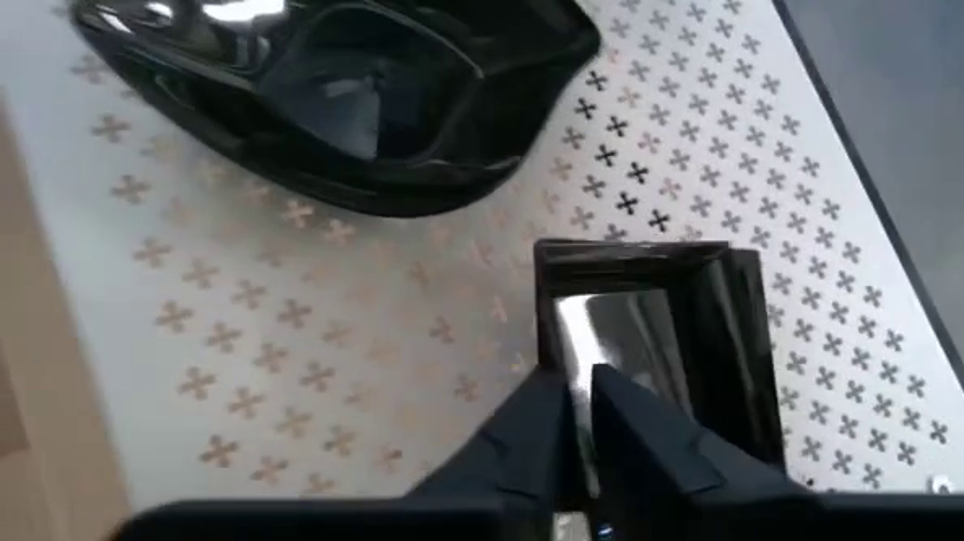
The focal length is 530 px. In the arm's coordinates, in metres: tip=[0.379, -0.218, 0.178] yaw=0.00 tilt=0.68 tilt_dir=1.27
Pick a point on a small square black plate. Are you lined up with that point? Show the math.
Small square black plate: at (659, 348)
Spot straight below the gripper: (543, 394)
Offset right in the image: about 0.024 m
Offset up in the image: about 0.010 m
Image right, in the arm's axes = (cos(yaw), sin(yaw)) = (cos(0.00), sin(0.00)) = (1.000, 0.000)
Image up, in the arm's axes = (-sin(yaw), cos(yaw)) = (0.000, 1.000)
Move = offset right * image right + offset up * image up = 0.024 * (1.000, 0.000) + 0.010 * (0.000, 1.000) = (0.024, 0.010) m
Target = tip + move = (0.379, -0.218) + (0.024, 0.010) = (0.403, -0.208) m
Length of the move = sqrt(0.024^2 + 0.010^2) = 0.026 m
Lined up (within 0.02 m)? 0.026 >= 0.02, so no
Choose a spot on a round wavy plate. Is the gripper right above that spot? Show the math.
Round wavy plate: at (348, 98)
Spot straight below the gripper: (543, 394)
Offset right in the image: about -0.053 m
Offset up in the image: about 0.064 m
Image right, in the arm's axes = (cos(yaw), sin(yaw)) = (cos(0.00), sin(0.00)) = (1.000, 0.000)
Image up, in the arm's axes = (-sin(yaw), cos(yaw)) = (0.000, 1.000)
Move = offset right * image right + offset up * image up = -0.053 * (1.000, 0.000) + 0.064 * (0.000, 1.000) = (-0.053, 0.064) m
Target = tip + move = (0.379, -0.218) + (-0.053, 0.064) = (0.326, -0.154) m
Length of the move = sqrt((-0.053)^2 + 0.064^2) = 0.083 m
Lined up (within 0.02 m)? 0.083 >= 0.02, so no
